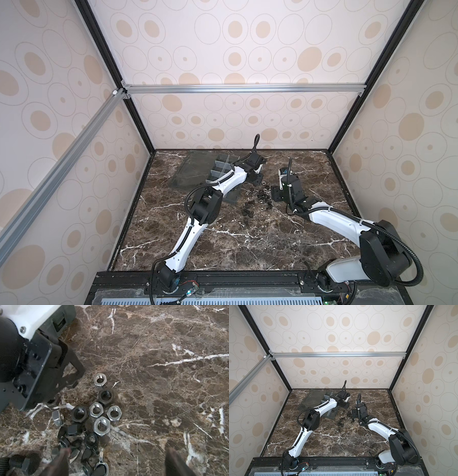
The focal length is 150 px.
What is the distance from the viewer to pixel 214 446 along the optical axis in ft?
0.719

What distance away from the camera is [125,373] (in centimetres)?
26.1

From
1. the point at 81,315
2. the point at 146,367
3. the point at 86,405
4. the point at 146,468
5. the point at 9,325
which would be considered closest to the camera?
the point at 9,325

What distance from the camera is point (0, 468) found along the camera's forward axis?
0.658ft

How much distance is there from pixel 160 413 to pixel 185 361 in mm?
107

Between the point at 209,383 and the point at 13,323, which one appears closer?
the point at 13,323

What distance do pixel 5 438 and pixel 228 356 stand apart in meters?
0.397

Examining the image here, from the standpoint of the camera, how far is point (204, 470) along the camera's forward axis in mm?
209

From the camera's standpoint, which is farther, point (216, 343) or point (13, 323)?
point (216, 343)

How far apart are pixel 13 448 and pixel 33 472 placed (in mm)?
48

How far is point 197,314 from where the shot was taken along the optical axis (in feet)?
1.013

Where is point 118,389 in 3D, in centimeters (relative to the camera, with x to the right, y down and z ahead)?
(0.8, -0.2, 25.0)

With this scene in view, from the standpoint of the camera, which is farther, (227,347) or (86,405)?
(227,347)

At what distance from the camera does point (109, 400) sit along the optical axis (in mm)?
230

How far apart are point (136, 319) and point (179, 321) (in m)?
0.092

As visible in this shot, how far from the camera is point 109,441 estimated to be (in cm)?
22.4

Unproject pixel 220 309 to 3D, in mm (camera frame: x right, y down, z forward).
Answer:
(239, -172, 315)

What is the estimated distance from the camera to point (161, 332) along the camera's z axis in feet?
0.959

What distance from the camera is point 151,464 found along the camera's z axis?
0.213 metres

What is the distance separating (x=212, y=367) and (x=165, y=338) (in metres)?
0.100

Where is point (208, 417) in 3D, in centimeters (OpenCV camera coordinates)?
(14.6, 3.9, 23.2)

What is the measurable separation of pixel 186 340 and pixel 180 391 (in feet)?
0.349

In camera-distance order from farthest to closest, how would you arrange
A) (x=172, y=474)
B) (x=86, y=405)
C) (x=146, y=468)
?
(x=86, y=405), (x=146, y=468), (x=172, y=474)
